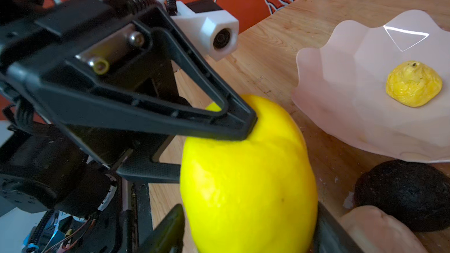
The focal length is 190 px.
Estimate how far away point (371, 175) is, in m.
0.194
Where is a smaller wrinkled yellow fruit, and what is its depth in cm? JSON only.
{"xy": [414, 82], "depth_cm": 24.3}
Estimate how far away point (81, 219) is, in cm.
30.7
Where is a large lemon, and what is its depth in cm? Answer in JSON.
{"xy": [249, 193], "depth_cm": 7.5}
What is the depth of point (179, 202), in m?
0.284
